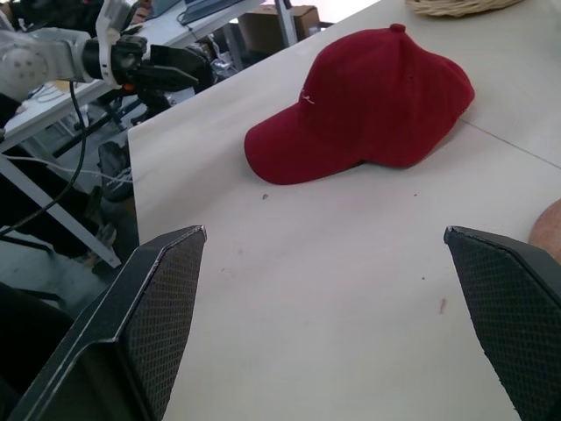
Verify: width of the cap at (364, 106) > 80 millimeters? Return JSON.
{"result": true}
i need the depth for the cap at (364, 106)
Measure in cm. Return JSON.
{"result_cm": 35.6}
